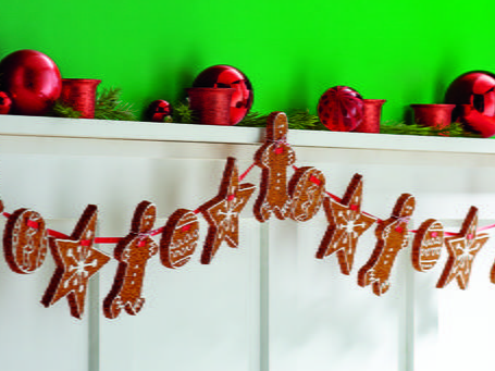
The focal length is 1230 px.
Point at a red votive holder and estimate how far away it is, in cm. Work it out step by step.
Location: (211, 104)
Edge pixels: (187, 90), (231, 120)
Apparent span = √((231 − 187)² + (120 − 90)²) = 53 px
Physical span ≈ 6.1 cm
Distance from the camera = focal length × physical span ÷ apparent span = 1230 × 6.1 ÷ 53 = 141.6 cm
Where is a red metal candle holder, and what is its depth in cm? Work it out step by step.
Location: (79, 95)
Edge pixels: (69, 78), (93, 118)
Apparent span = √((93 − 69)² + (118 − 78)²) = 47 px
Physical span ≈ 5.1 cm
Distance from the camera = focal length × physical span ÷ apparent span = 1230 × 5.1 ÷ 47 = 133.5 cm
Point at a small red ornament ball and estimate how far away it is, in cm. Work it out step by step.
Location: (29, 82)
Edge pixels: (9, 54), (49, 107)
Apparent span = √((49 − 9)² + (107 − 54)²) = 66 px
Physical span ≈ 7.2 cm
Distance from the camera = focal length × physical span ÷ apparent span = 1230 × 7.2 ÷ 66 = 134.2 cm
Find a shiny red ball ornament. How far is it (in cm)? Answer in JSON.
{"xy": [481, 102], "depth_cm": 164.0}
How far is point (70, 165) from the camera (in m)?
1.410
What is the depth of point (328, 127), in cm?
152.4
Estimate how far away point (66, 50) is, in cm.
143.2
